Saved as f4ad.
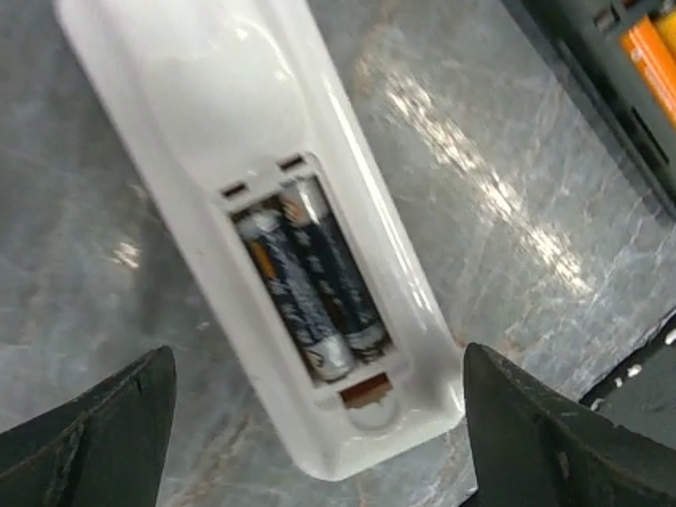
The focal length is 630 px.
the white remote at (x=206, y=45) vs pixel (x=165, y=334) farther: pixel (x=165, y=334)
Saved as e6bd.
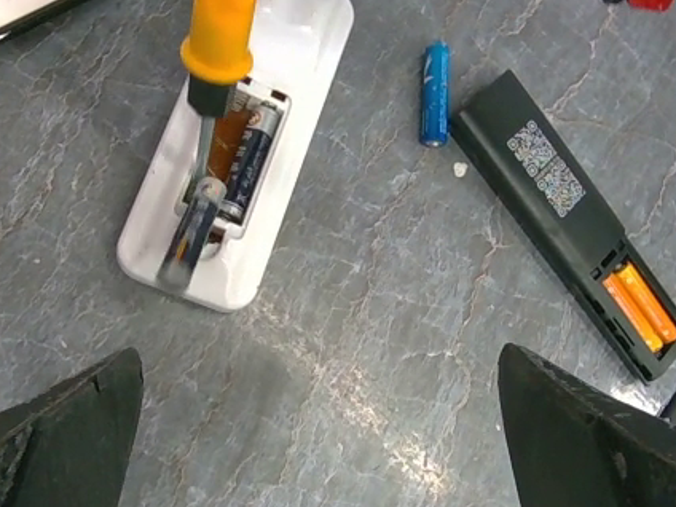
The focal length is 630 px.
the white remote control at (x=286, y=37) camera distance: 0.23 m
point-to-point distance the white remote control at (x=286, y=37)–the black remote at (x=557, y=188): 0.13 m
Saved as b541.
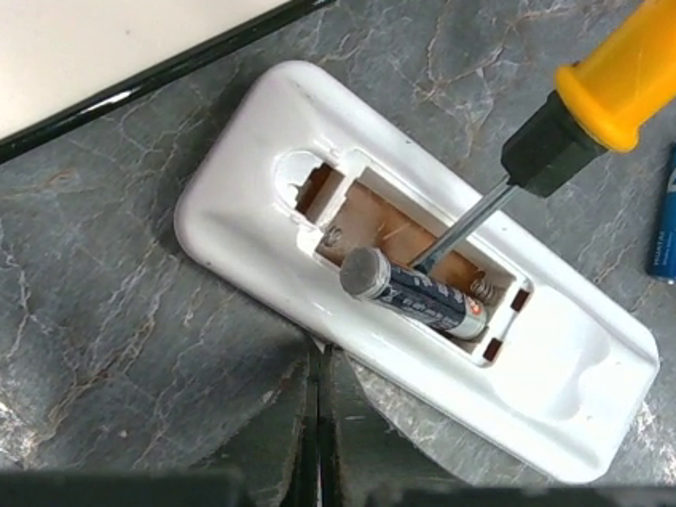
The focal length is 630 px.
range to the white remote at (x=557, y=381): 0.15 m
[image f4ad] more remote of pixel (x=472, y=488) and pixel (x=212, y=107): pixel (x=472, y=488)
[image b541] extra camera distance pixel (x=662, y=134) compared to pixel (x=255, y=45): 0.05 m
